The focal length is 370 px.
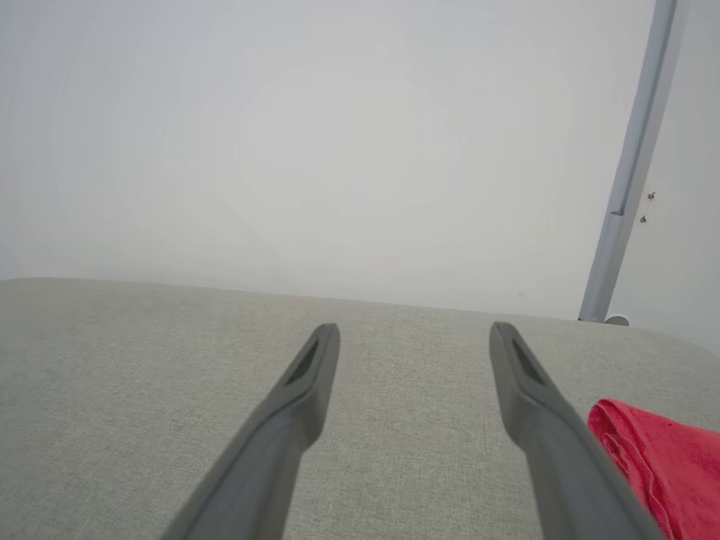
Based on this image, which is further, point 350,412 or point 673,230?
point 673,230

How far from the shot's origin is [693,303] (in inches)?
21.91

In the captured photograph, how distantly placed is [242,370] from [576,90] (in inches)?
21.14

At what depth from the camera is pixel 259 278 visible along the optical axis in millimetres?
713

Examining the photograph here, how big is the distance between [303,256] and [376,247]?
134mm

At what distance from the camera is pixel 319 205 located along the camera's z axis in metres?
0.627

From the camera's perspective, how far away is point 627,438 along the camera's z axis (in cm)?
21.4

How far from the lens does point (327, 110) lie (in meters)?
0.559

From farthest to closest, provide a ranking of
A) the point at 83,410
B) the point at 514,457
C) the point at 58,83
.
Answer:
the point at 58,83
the point at 83,410
the point at 514,457

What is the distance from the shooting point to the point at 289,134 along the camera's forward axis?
1.927 feet

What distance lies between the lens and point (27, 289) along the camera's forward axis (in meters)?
0.586

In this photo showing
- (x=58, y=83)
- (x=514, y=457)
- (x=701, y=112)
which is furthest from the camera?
(x=58, y=83)

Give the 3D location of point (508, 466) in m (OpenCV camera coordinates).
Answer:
(0.103, 0.137, 0.247)

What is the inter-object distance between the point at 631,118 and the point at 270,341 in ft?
1.814

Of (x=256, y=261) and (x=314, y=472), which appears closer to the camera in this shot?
(x=314, y=472)

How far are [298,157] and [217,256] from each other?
0.824 feet

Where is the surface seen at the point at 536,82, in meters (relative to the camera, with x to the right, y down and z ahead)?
(0.240, -0.257, 0.479)

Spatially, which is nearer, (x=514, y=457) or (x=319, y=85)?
(x=514, y=457)

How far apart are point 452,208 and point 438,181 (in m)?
0.049

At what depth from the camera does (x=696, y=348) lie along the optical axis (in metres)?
0.376

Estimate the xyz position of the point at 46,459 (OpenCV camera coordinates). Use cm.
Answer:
(-22.5, 13.6, 28.5)

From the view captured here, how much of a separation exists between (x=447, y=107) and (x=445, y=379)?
38.3 centimetres

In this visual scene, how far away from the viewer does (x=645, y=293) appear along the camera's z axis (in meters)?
0.571
